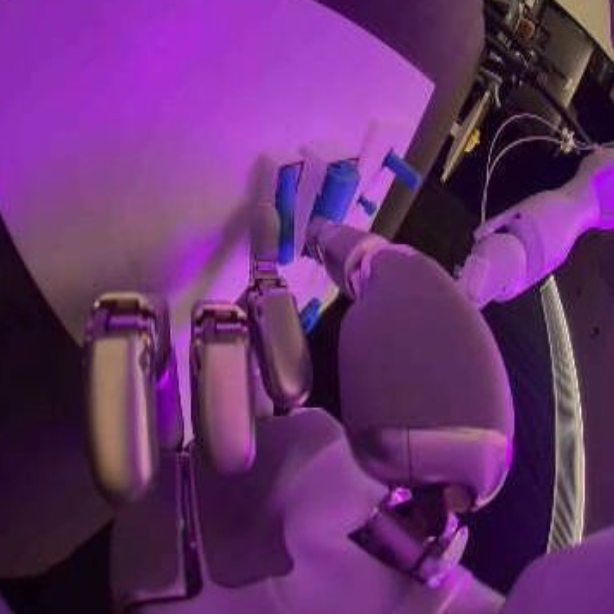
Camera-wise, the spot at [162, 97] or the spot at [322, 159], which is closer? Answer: The spot at [162, 97]
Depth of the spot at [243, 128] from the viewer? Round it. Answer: About 4 in
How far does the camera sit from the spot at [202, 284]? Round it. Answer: About 5 in
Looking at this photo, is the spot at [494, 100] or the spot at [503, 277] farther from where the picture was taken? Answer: The spot at [494, 100]
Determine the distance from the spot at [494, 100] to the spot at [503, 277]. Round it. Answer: About 51 in
